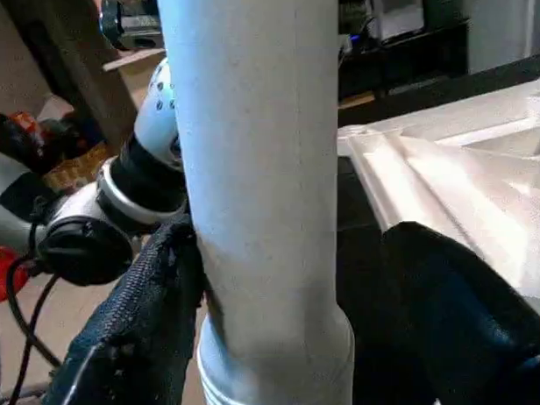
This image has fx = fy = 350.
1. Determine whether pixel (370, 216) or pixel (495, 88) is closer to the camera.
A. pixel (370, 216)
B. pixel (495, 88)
A
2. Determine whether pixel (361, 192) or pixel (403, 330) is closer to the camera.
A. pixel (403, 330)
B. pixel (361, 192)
A
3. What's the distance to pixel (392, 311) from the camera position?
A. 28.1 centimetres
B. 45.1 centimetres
A
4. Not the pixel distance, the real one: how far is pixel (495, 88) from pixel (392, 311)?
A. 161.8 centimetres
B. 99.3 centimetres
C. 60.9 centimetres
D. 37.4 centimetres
C
